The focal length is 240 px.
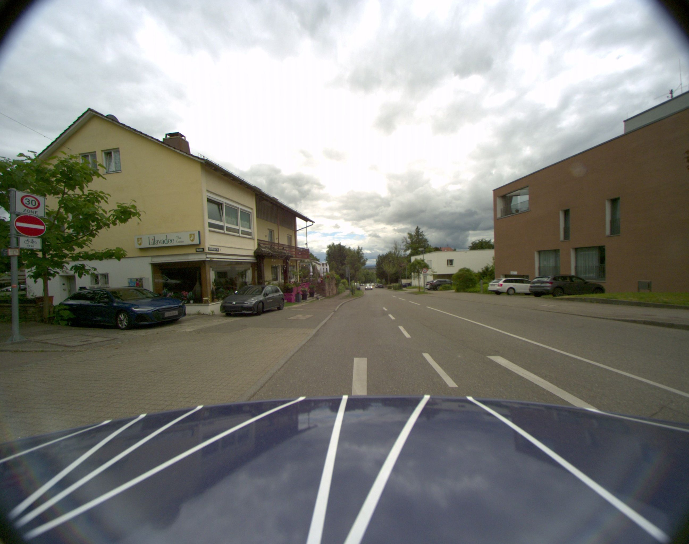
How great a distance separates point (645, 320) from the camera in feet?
26.3

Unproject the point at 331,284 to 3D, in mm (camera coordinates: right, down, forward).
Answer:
(-1791, 1305, 30929)

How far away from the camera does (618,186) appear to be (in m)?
16.4

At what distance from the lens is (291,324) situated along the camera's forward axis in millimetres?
9359

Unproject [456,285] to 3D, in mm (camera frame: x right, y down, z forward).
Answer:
(12844, 1260, 28103)

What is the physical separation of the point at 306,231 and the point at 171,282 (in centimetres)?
1322

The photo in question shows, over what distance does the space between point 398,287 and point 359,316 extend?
117 ft

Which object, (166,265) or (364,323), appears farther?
(166,265)

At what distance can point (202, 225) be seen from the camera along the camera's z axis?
11.1m

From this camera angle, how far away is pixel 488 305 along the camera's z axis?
14961 mm

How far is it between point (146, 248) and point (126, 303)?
3.79 meters

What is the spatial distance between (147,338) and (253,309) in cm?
400

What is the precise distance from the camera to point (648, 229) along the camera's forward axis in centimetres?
1505

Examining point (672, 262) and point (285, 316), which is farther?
point (672, 262)

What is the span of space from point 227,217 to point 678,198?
26605 mm

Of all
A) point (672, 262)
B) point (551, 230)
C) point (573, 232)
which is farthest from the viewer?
point (551, 230)

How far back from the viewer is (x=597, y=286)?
15595 millimetres

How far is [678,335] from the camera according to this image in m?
6.43

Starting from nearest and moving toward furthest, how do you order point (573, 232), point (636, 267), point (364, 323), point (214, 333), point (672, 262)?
point (214, 333)
point (364, 323)
point (672, 262)
point (636, 267)
point (573, 232)

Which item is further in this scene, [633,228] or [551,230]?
[551,230]

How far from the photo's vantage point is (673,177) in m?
13.9

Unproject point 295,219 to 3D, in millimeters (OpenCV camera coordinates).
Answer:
(-5345, -5846, 25557)

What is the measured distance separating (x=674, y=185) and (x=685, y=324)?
13111mm
